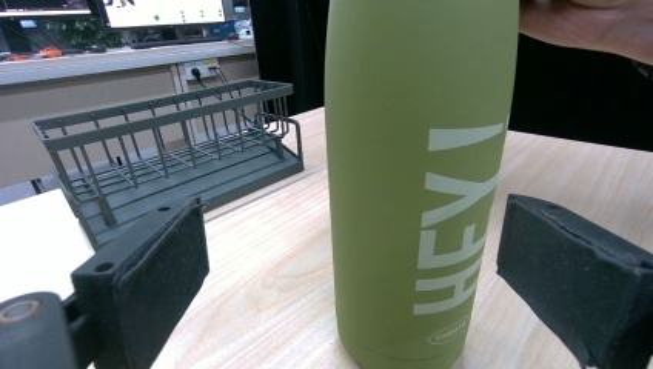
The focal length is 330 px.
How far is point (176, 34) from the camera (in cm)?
190.3
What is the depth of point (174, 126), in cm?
169.2
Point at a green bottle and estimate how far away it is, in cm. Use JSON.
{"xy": [422, 53], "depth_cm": 9.4}
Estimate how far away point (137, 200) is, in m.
0.32
